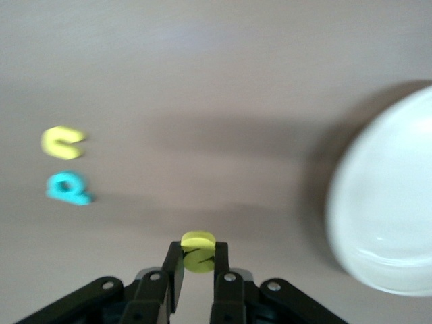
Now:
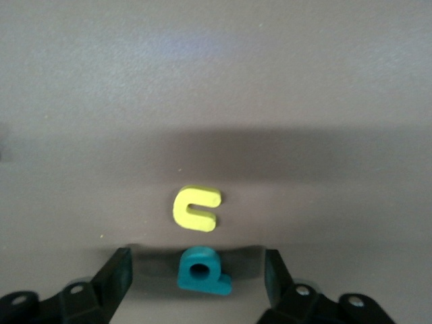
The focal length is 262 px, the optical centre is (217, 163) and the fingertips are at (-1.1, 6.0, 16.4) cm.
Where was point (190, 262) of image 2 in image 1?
[56, 179]
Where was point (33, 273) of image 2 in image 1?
out of view
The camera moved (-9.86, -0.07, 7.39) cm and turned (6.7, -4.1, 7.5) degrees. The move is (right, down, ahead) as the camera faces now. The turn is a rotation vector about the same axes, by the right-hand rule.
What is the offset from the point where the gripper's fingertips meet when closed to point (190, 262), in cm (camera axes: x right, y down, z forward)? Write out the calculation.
In image 1: (56, 179)
Lens distortion: small
Corrected for the turn = (56, 179) rotated by (-6.7, 4.1, -7.5) degrees = (83, 228)
Parallax in x = 83 - 190 = -107 px
Pixels from centre = 83 - 217 = -134 px
Depth = (focal length · move right - pixels from centre · move ahead) / parallax = (262 · (-9.86) - (-134) · 7.39) / (-107) = (-2583.32 - (-990.26)) / (-107) = -1593.06 / (-107) = 14.9 cm
Right of the camera = (x - centre x) · depth / focal length = (190 - 217) · 14.9 / 262 = -1.5 cm
Down from the camera = (y - centre y) · depth / focal length = (262 - 163) · 14.9 / 262 = 5.6 cm
From the fingertips = (right, down, depth) - fingertips = (-1.5, 5.6, 14.9) - (-1.1, 6.0, 16.4) = (-0.4, -0.4, -1.5) cm
Between the fingers? yes
